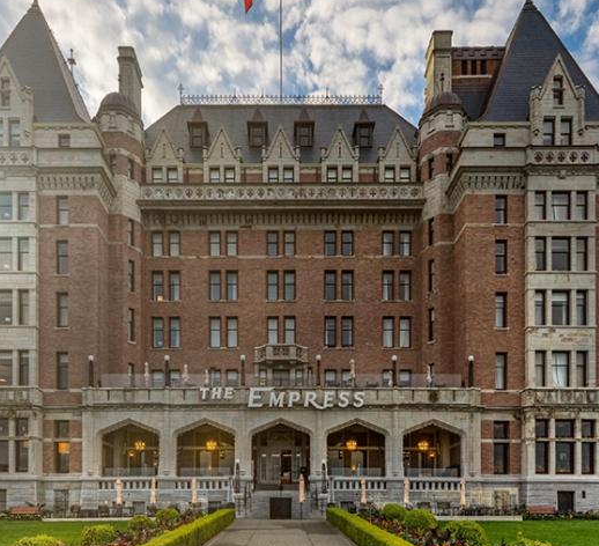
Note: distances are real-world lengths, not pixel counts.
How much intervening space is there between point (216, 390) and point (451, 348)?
15.4 m

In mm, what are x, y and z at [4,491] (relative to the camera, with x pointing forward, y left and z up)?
(39075, 16917, -12461)

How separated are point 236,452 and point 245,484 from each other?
288 centimetres

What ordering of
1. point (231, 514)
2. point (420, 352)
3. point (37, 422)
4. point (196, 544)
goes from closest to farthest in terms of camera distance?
1. point (196, 544)
2. point (231, 514)
3. point (37, 422)
4. point (420, 352)

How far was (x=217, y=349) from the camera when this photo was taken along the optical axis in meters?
47.3

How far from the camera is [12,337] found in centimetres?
3977

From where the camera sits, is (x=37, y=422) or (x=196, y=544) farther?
(x=37, y=422)

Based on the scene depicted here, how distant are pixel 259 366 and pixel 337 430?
7.91m

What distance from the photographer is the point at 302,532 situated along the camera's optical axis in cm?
2826

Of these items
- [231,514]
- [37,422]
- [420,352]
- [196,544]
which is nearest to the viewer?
[196,544]

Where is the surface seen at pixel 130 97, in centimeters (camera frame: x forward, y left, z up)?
(4676, 1181, 1221)

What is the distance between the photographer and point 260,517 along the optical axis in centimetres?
3598

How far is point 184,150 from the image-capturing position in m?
49.5

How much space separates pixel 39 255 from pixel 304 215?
57.8ft

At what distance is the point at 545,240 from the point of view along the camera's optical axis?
40958 millimetres

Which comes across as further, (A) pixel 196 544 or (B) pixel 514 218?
(B) pixel 514 218

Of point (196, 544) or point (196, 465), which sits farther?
point (196, 465)

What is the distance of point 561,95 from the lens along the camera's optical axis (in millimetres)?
41933

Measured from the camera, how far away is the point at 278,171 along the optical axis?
159ft

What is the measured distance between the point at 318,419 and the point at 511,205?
56.7 ft

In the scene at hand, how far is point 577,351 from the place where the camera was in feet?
133

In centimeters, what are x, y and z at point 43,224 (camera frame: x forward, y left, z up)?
(4073, 1549, 290)

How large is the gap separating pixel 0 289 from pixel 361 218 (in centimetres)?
2384
